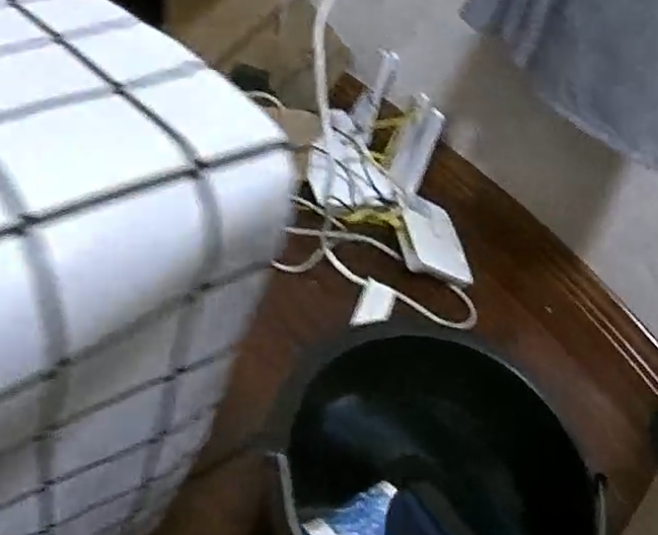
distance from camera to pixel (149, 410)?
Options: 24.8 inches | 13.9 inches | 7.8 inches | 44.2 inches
7.8 inches

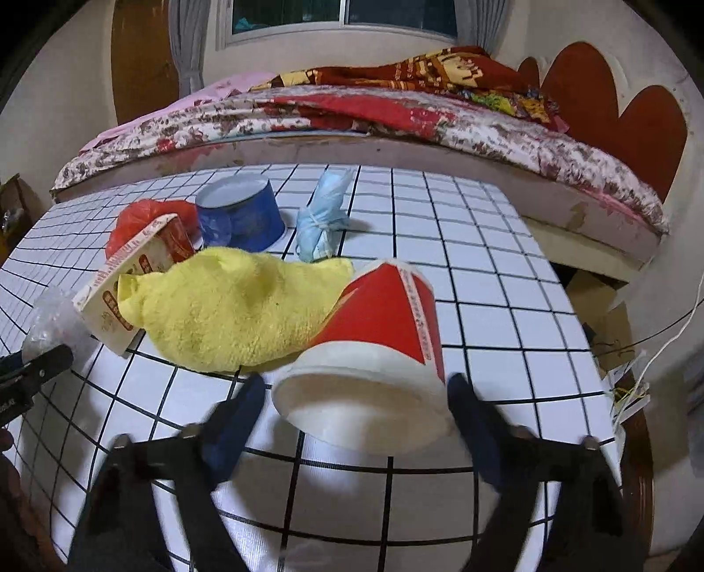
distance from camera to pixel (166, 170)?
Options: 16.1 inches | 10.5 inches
16.1 inches

